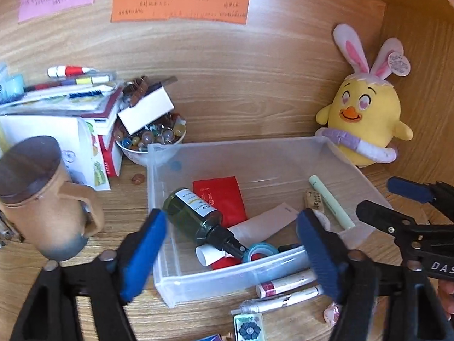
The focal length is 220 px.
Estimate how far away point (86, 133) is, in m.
0.206
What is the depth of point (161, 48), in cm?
29.2
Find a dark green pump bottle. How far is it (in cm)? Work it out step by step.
Location: (188, 213)
Endpoints: (194, 240), (219, 211)
Apparent span = √((219 − 194)² + (240 − 211)²) = 38 px
Real span ≈ 3.6 cm
Distance = focal length × real span / apparent span = 220 × 3.6 / 38 = 20.8 cm
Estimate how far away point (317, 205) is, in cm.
28.1
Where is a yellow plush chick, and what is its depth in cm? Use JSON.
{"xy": [361, 118], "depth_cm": 32.7}
